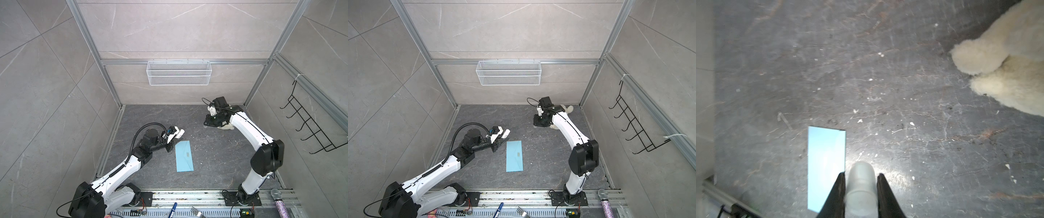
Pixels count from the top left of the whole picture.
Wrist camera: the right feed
How far must I translate sideways so my jaws align with the white plush toy seen at [1006, 75]? I need it in centimeters. Just the number. Use signs: + is right. Answer: 19.7
tcp to the white plush toy seen at [1006, 75] along the approach axis, how far
I need it in centimeters. Just the number. Answer: 10.2
Where is the white plush toy seen at [1006, 75] vertically relative to where my hand is pointing, in the wrist camera image? I need it in centimeters. Just the number. Use signs: + is up. Answer: 5.1
